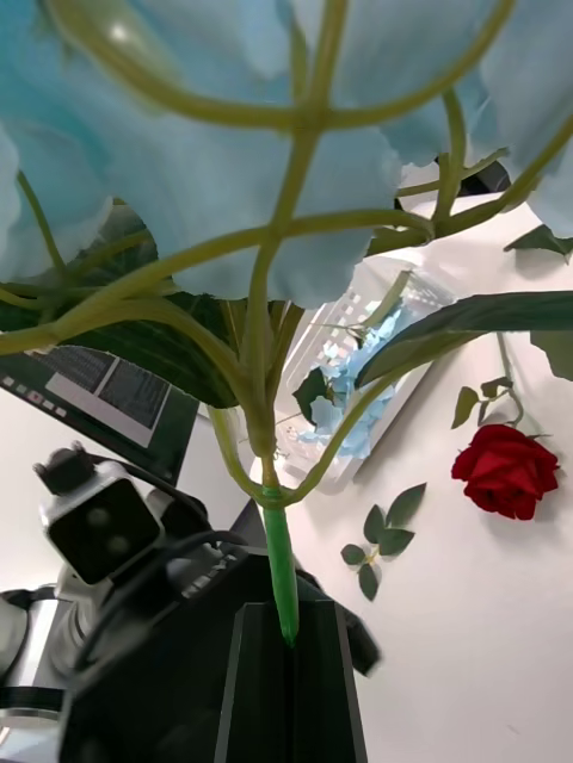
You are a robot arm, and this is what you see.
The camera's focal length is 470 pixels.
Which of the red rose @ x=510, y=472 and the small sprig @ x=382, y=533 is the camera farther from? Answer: small sprig
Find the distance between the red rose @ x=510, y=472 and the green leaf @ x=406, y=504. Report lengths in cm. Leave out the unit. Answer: 19.8
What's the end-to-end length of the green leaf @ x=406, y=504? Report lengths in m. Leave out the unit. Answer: 0.063
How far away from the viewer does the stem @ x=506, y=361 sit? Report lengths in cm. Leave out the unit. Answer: 57.3
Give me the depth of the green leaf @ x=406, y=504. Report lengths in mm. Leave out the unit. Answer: 601
